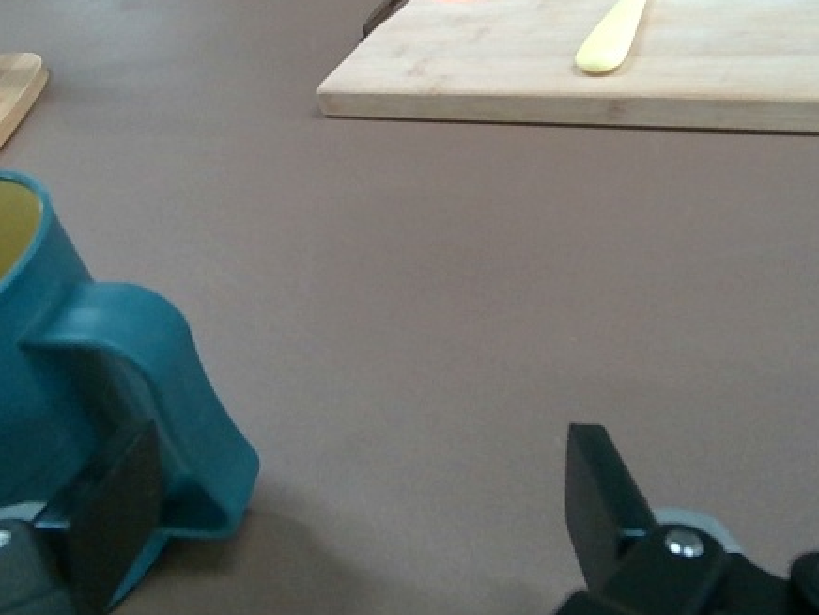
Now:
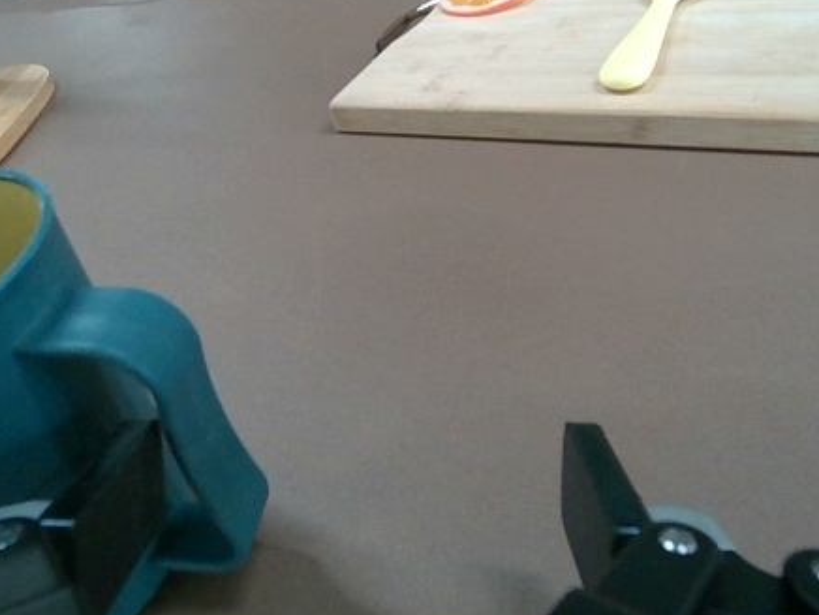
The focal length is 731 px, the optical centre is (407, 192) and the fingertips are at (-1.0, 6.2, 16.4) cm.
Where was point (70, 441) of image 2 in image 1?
[72, 422]
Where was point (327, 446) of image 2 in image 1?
[315, 420]
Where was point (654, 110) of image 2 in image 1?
[628, 91]
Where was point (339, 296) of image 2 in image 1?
[326, 277]
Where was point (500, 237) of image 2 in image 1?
[482, 218]
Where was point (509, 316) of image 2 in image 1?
[491, 294]
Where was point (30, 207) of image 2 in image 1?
[31, 207]
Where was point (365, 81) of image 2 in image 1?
[351, 66]
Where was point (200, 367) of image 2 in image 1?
[191, 355]
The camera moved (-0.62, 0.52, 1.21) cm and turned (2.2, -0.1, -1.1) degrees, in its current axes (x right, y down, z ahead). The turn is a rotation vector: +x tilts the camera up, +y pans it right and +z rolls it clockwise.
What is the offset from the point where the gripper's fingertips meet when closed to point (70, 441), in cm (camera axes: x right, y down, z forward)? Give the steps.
Match in image 1: (72, 422)
Lens distortion: small
Corrected for the turn = (72, 422) rotated by (-2.2, 0.1, 1.1) degrees = (65, 446)
Shift in x = 65 - 70 = -5 px, too small to triangulate
Estimated depth ~ 14.7 cm
Right of the camera = (x - centre x) * depth / focal length = (70 - 407) * 14.7 / 731 = -6.8 cm
Down from the camera = (y - centre y) * depth / focal length = (441 - 192) * 14.7 / 731 = 5.0 cm
Offset = (right, down, depth) - fingertips = (-6.8, 5.0, 14.7) - (-1.0, 6.2, 16.4) = (-5.8, -1.2, -1.7) cm
Between the fingers? no
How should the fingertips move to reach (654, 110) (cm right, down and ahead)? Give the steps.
Match in image 1: (628, 91)
Lens distortion: small
Corrected for the turn = (628, 91) rotated by (-2.2, 0.1, 1.1) degrees = (630, 124)
Shift in x = 630 - 654 = -24 px
Pixels from centre = 630 - 407 = 223 px
Depth = (focal length * move right - pixels from centre * move ahead) / shift = (731 * (-0.62) - 223 * 1.21) / (-24) = (-453.22 - 269.83) / (-24) = -723.05 / (-24) = 30.1 cm
Right of the camera = (x - centre x) * depth / focal length = (654 - 407) * 30.1 / 731 = 10.2 cm
Down from the camera = (y - centre y) * depth / focal length = (110 - 192) * 30.1 / 731 = -3.4 cm
Offset = (right, down, depth) - fingertips = (10.2, -3.4, 30.1) - (-1.0, 6.2, 16.4) = (11.2, -9.6, 13.7) cm
Between the fingers? no
